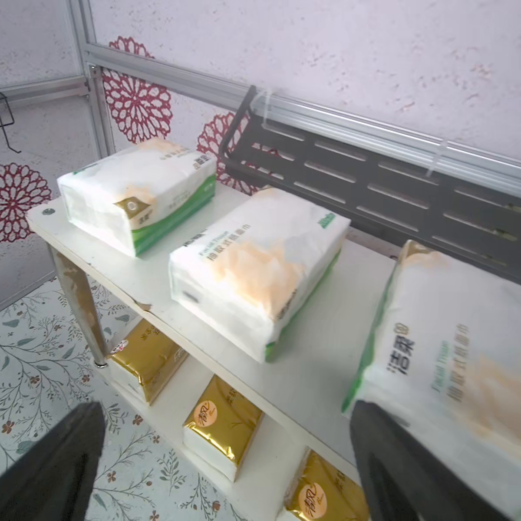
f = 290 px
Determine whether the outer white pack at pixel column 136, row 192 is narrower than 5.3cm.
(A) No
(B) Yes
(A) No
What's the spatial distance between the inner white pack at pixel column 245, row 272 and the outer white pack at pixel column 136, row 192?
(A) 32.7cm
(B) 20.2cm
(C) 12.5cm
(C) 12.5cm
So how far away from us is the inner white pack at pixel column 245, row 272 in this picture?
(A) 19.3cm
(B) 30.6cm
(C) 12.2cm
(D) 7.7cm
(A) 19.3cm
